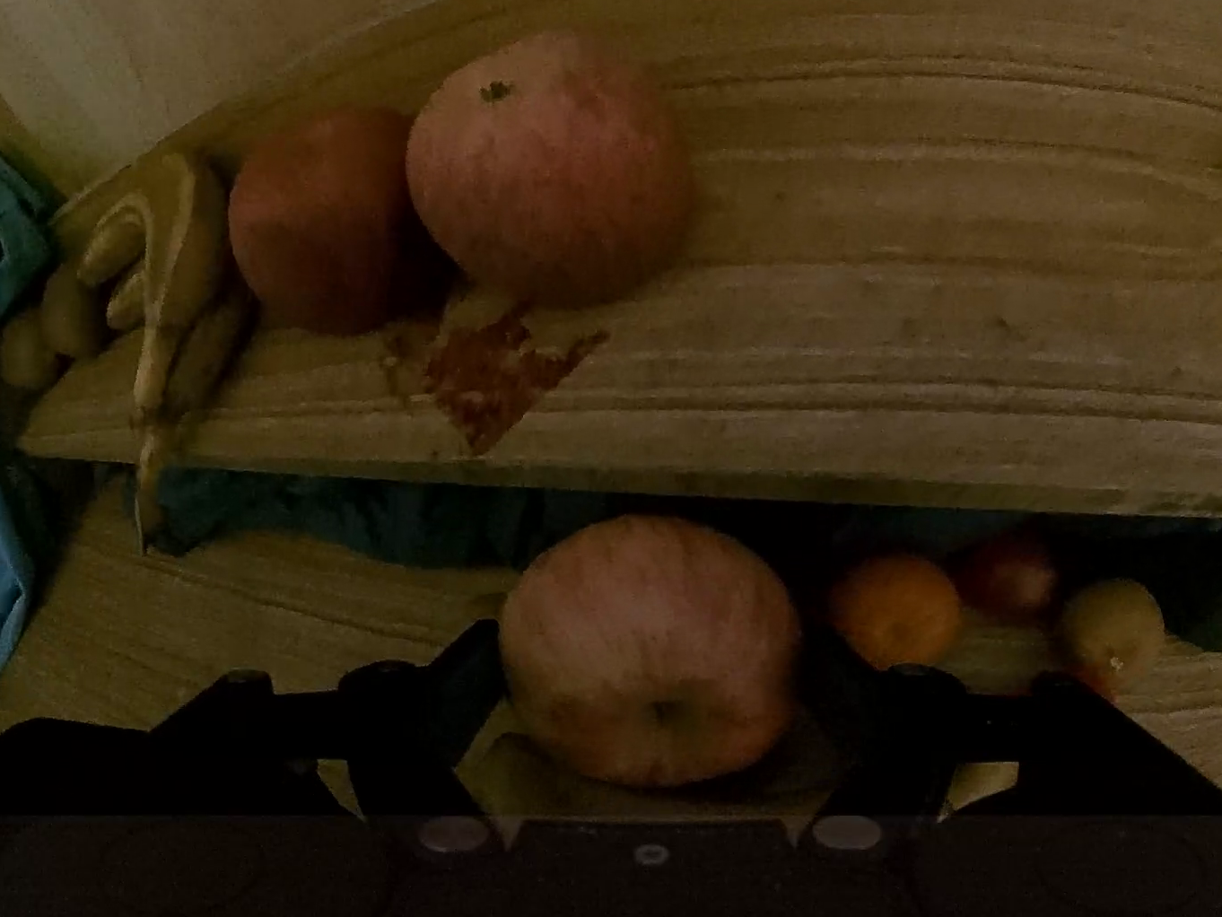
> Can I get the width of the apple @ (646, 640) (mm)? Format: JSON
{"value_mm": 54}
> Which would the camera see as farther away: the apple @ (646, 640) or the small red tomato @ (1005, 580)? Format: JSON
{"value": "small red tomato"}
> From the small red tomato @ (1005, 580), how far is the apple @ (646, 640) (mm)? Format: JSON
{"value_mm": 98}
